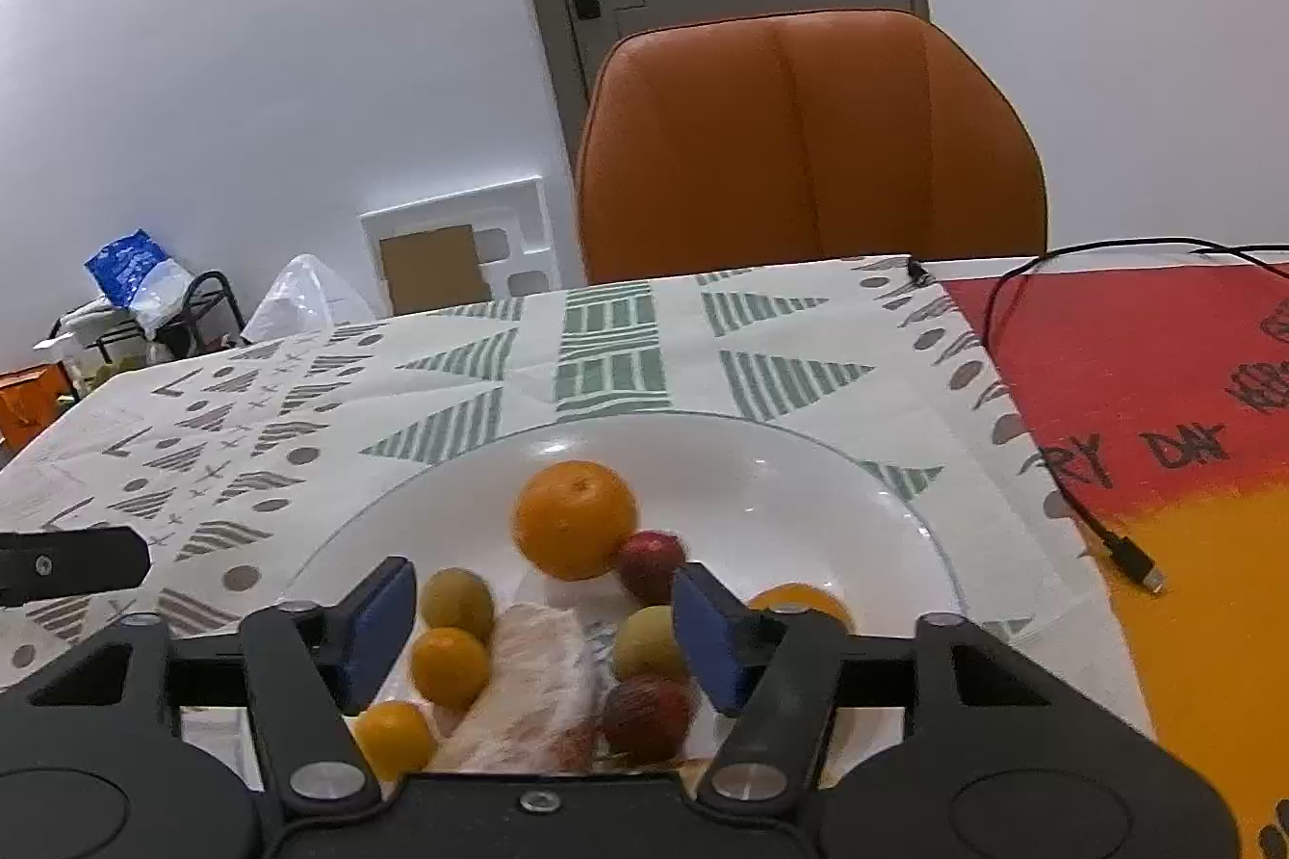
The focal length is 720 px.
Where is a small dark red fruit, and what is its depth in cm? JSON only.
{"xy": [651, 559], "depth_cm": 22.3}
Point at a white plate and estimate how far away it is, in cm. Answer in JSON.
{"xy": [773, 507], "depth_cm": 22.9}
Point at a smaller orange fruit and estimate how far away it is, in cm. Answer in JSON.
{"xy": [448, 663], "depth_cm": 20.4}
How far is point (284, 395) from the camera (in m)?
0.45
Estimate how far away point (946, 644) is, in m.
0.08
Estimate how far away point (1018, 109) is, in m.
1.01
